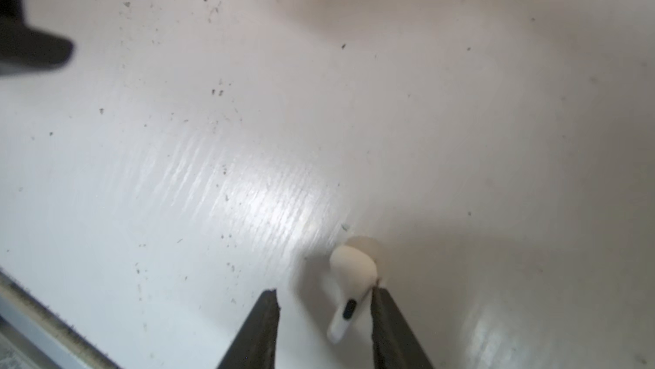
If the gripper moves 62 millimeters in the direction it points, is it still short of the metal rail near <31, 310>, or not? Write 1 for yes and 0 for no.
0
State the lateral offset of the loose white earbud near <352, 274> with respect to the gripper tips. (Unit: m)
right: 0.011 meters
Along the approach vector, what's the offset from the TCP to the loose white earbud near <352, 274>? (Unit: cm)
0.9 centimeters
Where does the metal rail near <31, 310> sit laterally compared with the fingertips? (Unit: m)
left: 0.136 meters
